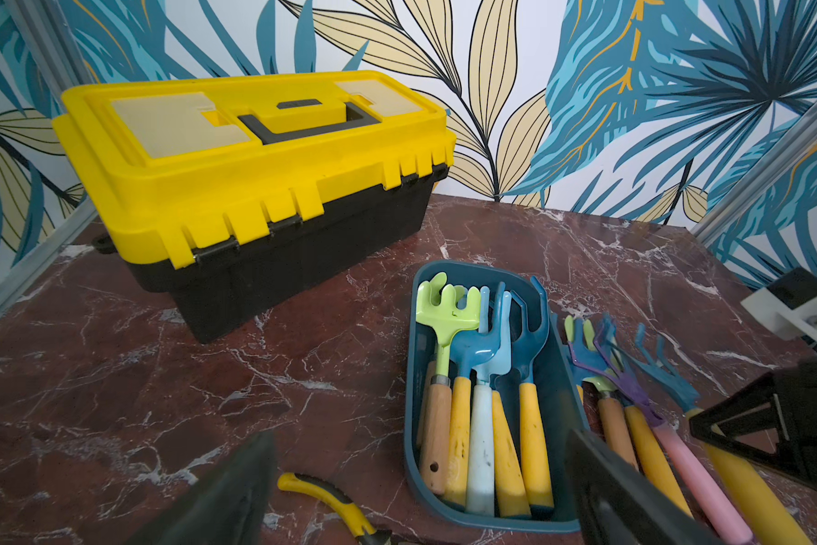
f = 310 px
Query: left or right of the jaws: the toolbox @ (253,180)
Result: Pretty sure it's left.
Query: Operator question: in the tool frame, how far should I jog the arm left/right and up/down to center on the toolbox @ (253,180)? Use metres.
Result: Move the gripper 0.129 metres left and 0.038 metres up.
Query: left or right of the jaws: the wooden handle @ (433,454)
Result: Pretty sure it's right.
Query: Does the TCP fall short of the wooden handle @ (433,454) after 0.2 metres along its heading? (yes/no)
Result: No
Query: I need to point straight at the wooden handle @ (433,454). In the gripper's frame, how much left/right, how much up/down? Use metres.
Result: Go 0.012 metres right and 0.147 metres down.
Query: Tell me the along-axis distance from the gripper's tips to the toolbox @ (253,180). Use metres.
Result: 0.181 metres along the approach axis.
